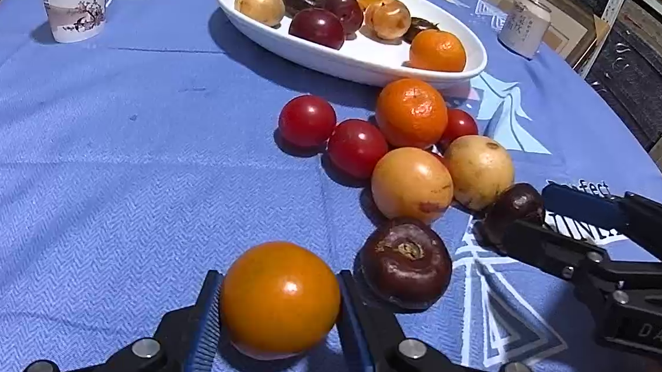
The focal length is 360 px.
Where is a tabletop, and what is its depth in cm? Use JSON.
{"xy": [50, 171], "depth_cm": 16.4}
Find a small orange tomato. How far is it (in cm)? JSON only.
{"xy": [281, 299], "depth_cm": 9.3}
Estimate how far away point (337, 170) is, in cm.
19.4
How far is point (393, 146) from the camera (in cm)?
21.3
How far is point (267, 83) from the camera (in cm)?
24.2
